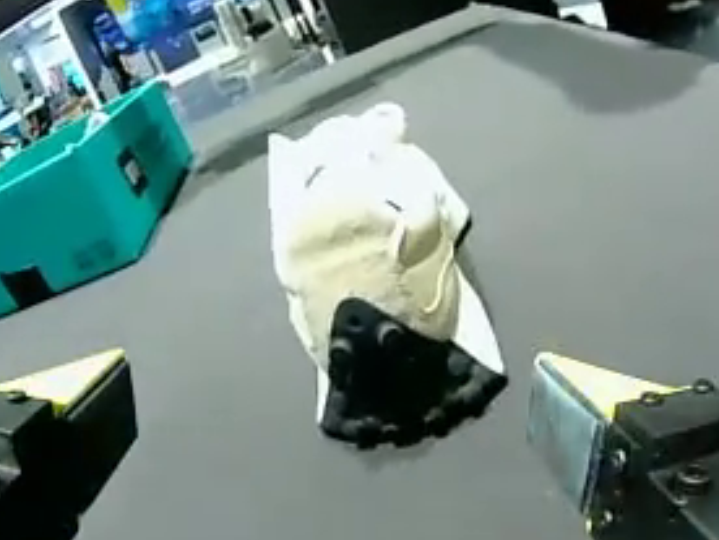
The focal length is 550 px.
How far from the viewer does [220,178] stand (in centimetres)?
69.8

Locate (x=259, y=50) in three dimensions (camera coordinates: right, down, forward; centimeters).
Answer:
(-117.1, -249.9, 593.9)

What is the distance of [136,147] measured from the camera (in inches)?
25.79

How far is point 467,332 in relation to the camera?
0.25 metres

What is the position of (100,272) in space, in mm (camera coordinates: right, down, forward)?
(-285, 12, 567)

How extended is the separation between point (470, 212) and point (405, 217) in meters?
0.18

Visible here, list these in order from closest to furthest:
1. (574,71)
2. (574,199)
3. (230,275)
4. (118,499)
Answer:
(118,499), (574,199), (230,275), (574,71)

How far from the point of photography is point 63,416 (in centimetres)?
8.9

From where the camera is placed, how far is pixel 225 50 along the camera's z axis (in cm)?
611.1

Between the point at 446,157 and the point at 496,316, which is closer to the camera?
the point at 496,316

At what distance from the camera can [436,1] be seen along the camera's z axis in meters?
2.32

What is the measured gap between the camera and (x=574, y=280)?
0.29 m

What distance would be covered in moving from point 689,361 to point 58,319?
1.805 feet

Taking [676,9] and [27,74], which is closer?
[676,9]

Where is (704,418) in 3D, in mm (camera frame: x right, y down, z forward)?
(54, 26, 74)

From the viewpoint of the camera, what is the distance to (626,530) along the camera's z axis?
0.08 metres

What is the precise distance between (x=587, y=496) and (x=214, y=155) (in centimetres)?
79.9

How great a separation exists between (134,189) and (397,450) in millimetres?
496

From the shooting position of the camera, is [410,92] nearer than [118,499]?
No

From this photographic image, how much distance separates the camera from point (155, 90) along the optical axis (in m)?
0.78

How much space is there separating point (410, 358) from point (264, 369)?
5.62 inches

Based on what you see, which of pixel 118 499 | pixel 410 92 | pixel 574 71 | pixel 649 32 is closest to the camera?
pixel 118 499

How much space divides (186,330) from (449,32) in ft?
2.44
